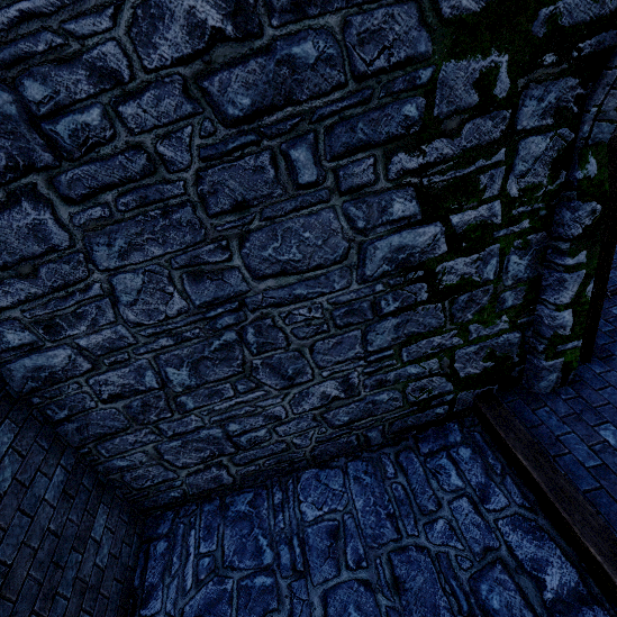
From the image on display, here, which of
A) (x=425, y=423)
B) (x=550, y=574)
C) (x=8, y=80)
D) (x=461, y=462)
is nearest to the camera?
(x=8, y=80)

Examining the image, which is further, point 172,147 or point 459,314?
point 459,314

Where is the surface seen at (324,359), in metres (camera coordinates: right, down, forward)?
(0.16, 0.53, 3.79)

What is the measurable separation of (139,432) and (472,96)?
4.39 m

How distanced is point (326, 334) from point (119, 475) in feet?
9.92

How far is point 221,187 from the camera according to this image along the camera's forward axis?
2714 millimetres

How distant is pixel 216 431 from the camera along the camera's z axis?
4064mm

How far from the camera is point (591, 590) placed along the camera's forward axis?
3.14 meters

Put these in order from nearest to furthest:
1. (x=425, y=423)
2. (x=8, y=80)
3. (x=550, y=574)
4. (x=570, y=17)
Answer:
(x=8, y=80)
(x=570, y=17)
(x=550, y=574)
(x=425, y=423)

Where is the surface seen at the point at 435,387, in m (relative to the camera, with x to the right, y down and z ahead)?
(1.49, 0.93, 4.31)

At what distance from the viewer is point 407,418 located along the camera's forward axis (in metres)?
4.53

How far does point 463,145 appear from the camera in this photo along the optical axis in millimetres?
2893

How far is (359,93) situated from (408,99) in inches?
14.8

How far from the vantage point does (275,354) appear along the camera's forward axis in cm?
364

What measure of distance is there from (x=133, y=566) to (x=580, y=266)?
5.77 m

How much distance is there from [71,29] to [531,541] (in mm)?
5435

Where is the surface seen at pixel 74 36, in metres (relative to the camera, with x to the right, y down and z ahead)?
(-1.42, -1.64, 2.11)

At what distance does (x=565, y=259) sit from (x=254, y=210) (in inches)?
114

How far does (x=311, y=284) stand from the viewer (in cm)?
330

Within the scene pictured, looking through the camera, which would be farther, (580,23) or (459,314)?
(459,314)

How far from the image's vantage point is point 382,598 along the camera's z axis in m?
3.43

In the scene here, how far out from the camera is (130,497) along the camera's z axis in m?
4.41
